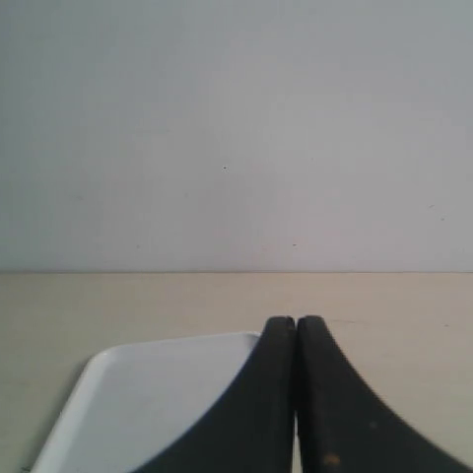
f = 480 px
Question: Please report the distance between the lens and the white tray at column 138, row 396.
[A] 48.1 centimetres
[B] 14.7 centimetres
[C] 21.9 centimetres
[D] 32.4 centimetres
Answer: A

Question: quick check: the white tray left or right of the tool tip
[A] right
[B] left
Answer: B

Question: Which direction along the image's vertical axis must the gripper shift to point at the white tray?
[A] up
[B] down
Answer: B

